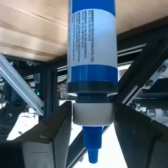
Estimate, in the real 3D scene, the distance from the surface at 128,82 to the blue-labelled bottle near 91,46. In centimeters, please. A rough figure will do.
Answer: 9 centimetres
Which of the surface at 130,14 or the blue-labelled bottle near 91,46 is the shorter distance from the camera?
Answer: the blue-labelled bottle near 91,46
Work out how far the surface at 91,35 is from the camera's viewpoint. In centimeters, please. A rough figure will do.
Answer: 9 centimetres
